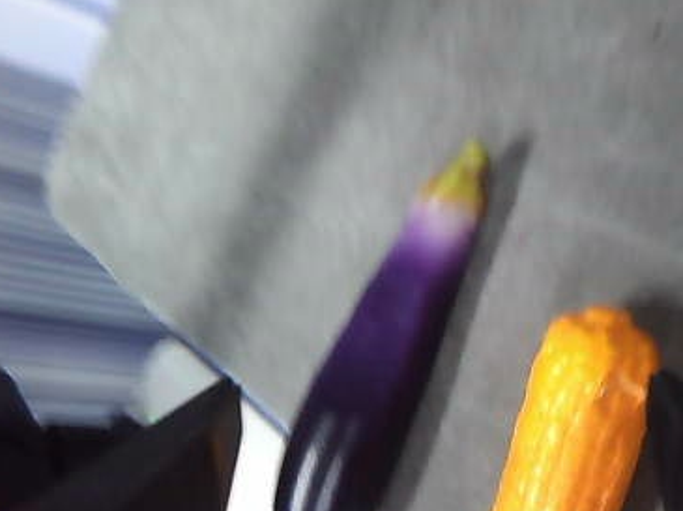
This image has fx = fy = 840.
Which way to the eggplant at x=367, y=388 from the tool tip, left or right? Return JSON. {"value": "left"}
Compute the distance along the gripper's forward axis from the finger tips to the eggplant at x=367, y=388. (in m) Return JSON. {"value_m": 0.22}
